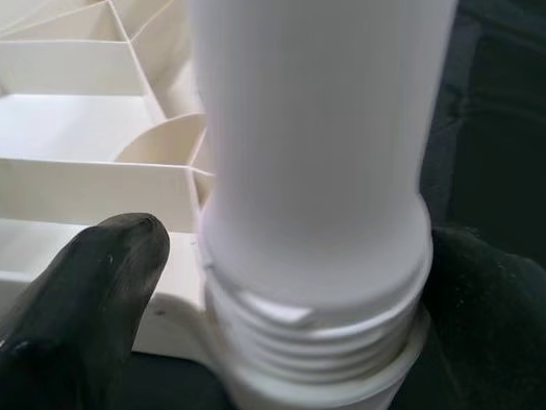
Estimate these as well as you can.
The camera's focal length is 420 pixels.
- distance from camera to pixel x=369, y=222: 6.9 centimeters
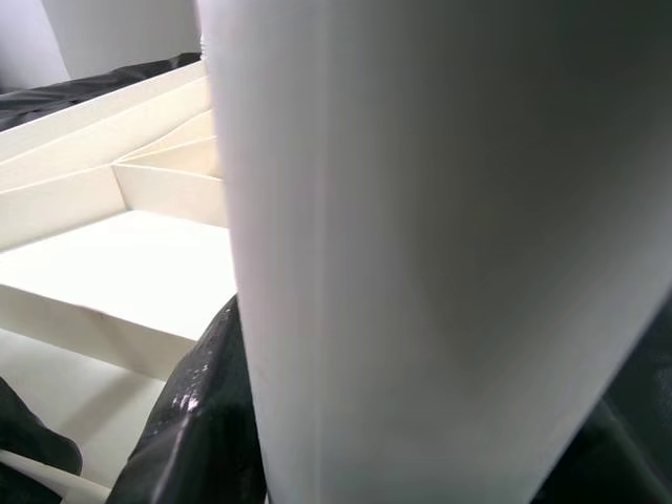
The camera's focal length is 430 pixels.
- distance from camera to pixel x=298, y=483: 6.1 centimeters
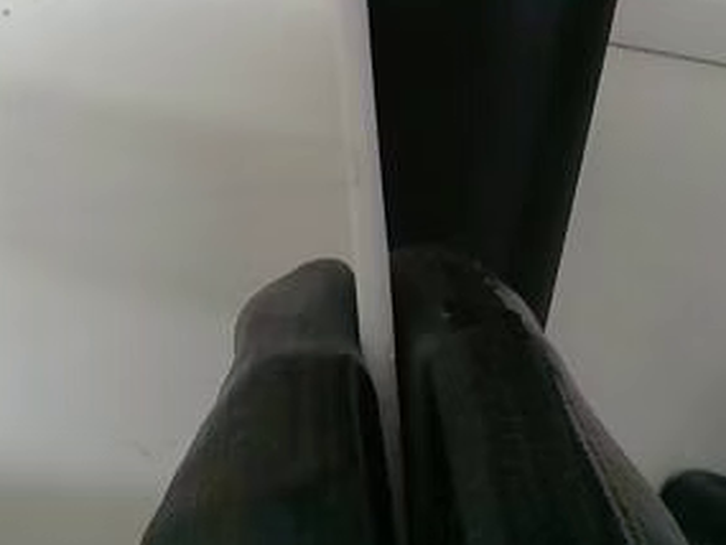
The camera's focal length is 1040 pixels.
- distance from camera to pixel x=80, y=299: 13.4 centimeters
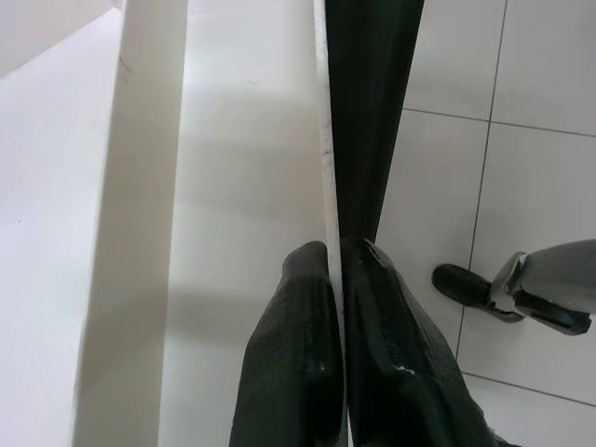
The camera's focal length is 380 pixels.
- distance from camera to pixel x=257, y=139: 15.4 centimeters
